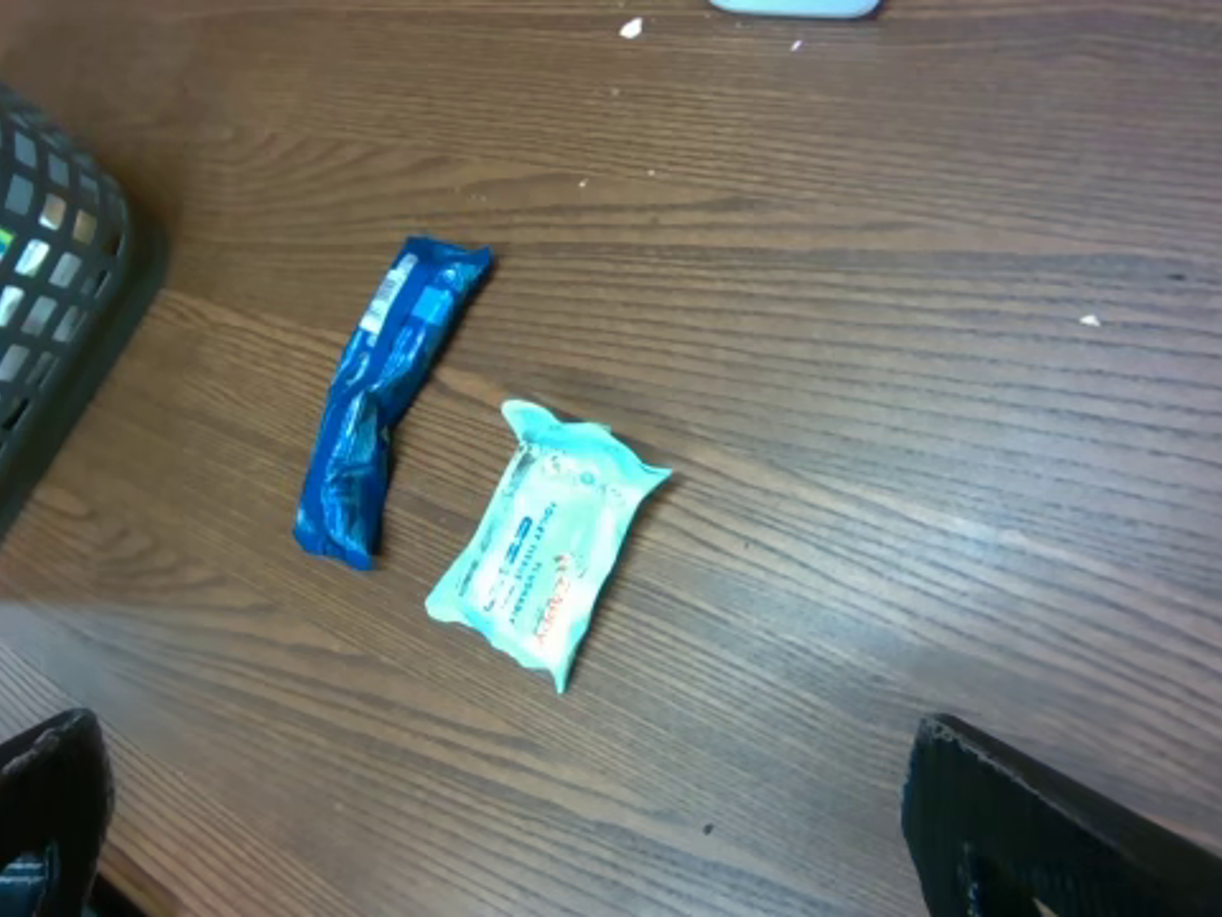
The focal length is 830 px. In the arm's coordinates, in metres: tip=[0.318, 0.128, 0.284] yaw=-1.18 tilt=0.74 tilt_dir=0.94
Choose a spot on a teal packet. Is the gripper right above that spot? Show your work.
Teal packet: at (523, 582)
Where the gripper would land: (795, 648)
Offset right in the picture ≈ -0.119 m
Offset up in the picture ≈ 0.029 m
Picture right, in the arm's axes = (cos(yaw), sin(yaw)) = (cos(-1.18), sin(-1.18)) = (0.381, -0.925)
Picture up, in the arm's axes = (-sin(yaw), cos(yaw)) = (0.925, 0.381)
Move = offset right * picture right + offset up * picture up = -0.119 * (0.381, -0.925) + 0.029 * (0.925, 0.381) = (-0.019, 0.121) m
Target = tip + move = (0.318, 0.128) + (-0.019, 0.121) = (0.299, 0.249) m
Distance to move = sqrt((-0.019)^2 + 0.121^2) = 0.122 m
Lined up (within 0.02 m)? 0.122 >= 0.02, so no
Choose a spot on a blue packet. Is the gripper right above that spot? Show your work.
Blue packet: at (434, 278)
Where the gripper would land: (795, 648)
Offset right in the picture ≈ -0.173 m
Offset up in the picture ≈ 0.190 m
Picture right, in the arm's axes = (cos(yaw), sin(yaw)) = (cos(-1.18), sin(-1.18)) = (0.381, -0.925)
Picture up, in the arm's axes = (-sin(yaw), cos(yaw)) = (0.925, 0.381)
Move = offset right * picture right + offset up * picture up = -0.173 * (0.381, -0.925) + 0.190 * (0.925, 0.381) = (0.110, 0.232) m
Target = tip + move = (0.318, 0.128) + (0.110, 0.232) = (0.428, 0.360) m
Distance to move = sqrt(0.110^2 + 0.232^2) = 0.257 m
Lined up (within 0.02 m)? 0.257 >= 0.02, so no
